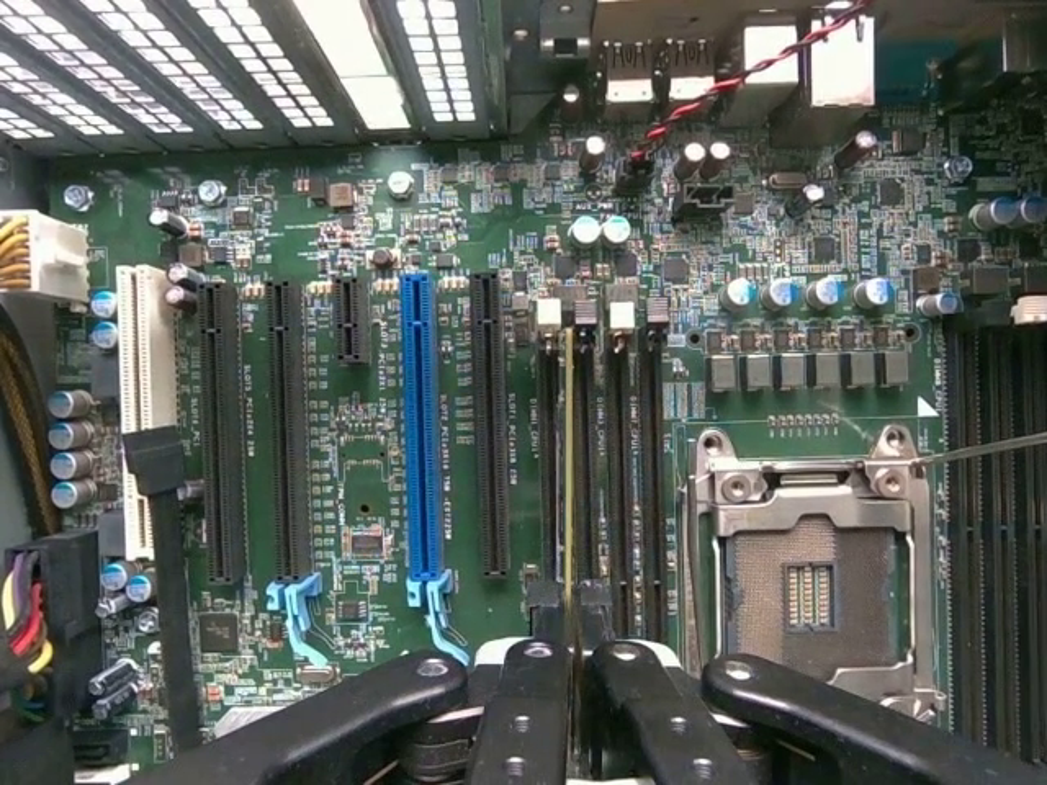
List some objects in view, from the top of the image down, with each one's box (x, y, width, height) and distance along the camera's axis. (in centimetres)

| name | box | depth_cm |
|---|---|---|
| green computer motherboard | [52, 108, 985, 621] | 18.7 |
| white power connector | [0, 211, 88, 93] | 18.4 |
| black flat cable | [123, 427, 80, 325] | 17.8 |
| black cable connector | [3, 530, 100, 188] | 18.5 |

